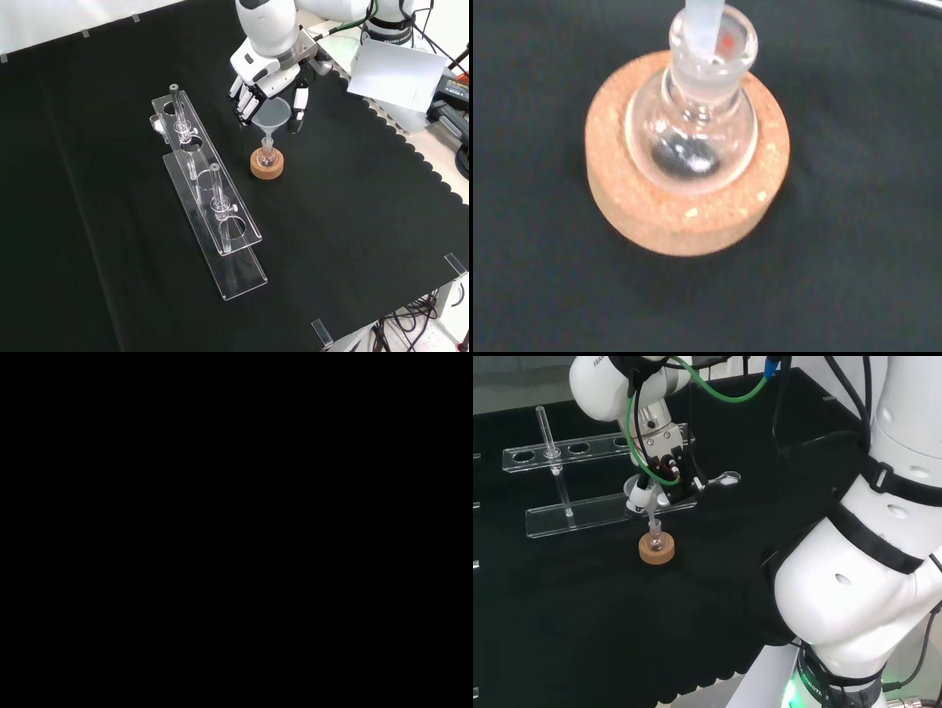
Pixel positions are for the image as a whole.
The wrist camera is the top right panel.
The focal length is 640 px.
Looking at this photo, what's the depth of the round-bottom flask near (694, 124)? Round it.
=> Approximately 22 centimetres.
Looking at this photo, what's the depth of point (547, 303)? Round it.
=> Approximately 24 centimetres.
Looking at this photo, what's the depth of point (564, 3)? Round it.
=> Approximately 29 centimetres.
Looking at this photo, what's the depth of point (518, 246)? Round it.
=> Approximately 25 centimetres.
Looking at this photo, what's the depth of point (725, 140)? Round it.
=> Approximately 23 centimetres.
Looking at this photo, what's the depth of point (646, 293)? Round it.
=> Approximately 25 centimetres.
